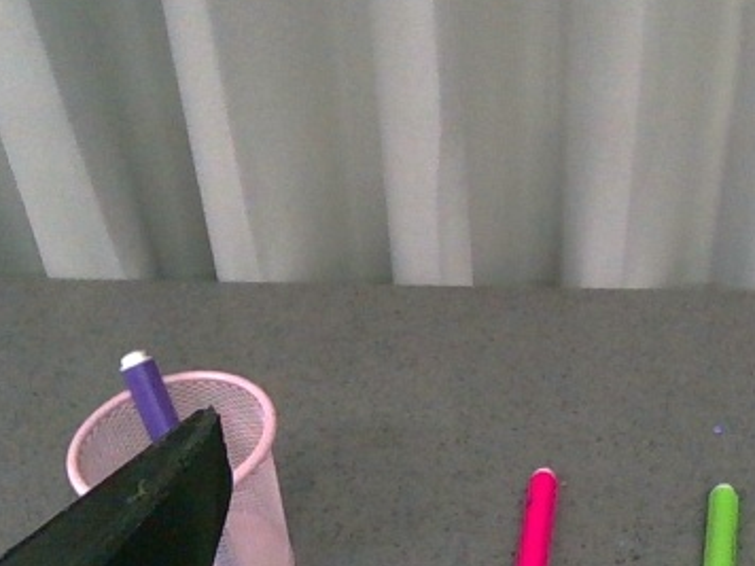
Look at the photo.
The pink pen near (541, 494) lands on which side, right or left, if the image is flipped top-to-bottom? right
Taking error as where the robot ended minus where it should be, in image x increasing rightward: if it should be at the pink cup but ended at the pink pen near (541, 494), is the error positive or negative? positive
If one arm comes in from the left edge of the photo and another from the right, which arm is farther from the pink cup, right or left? right
